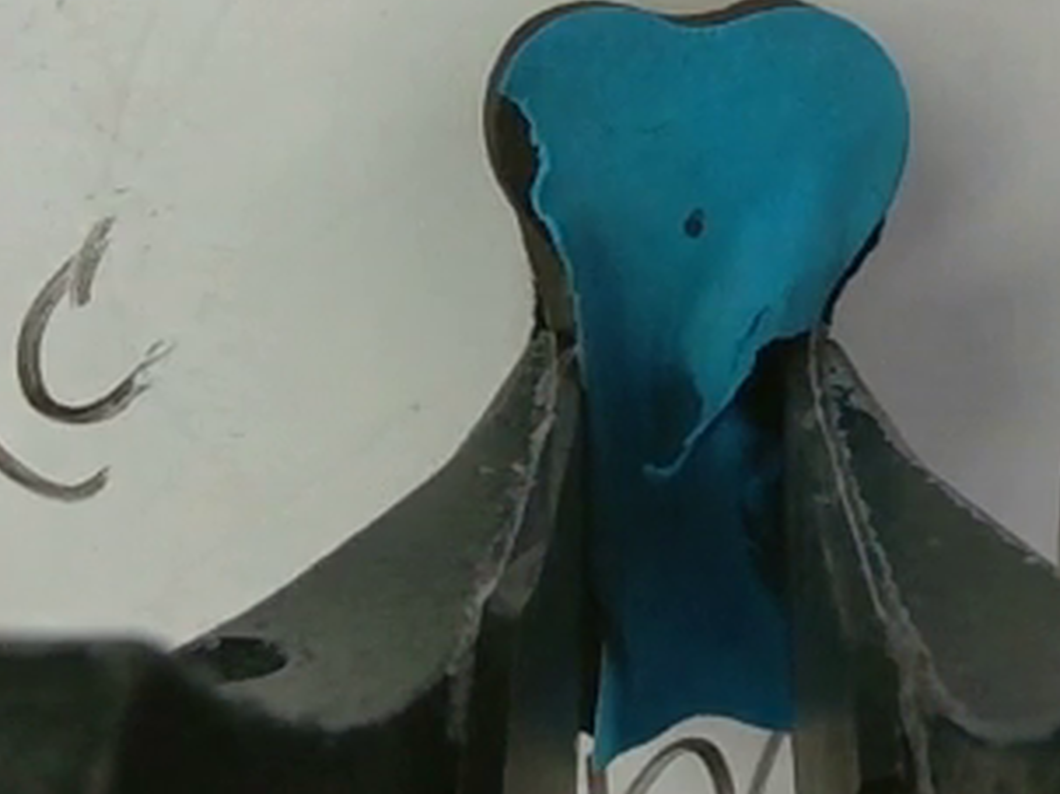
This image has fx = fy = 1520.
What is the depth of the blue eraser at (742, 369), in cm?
13.6
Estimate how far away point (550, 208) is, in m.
0.13
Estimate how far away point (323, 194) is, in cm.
14.4
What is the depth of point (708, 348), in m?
0.13
